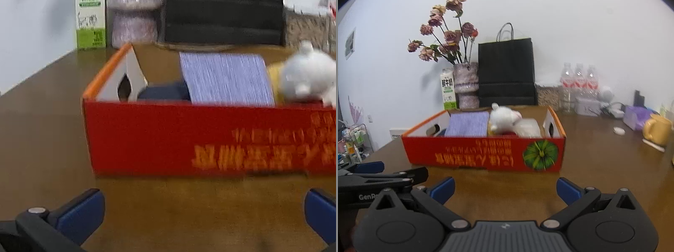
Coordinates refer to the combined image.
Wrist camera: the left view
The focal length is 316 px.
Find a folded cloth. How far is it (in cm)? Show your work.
Location: (225, 84)
Edges: (183, 78), (269, 80)
Apparent span = sqrt((269 - 183)^2 + (80 - 78)^2) = 86 px
Real span: about 9.5 cm
Depth = focal length * real span / apparent span = 316 * 9.5 / 86 = 34.9 cm
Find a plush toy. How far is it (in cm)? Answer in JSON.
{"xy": [309, 78], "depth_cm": 29.9}
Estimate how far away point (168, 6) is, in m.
0.665
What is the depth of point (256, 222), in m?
0.225
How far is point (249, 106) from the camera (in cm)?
23.6
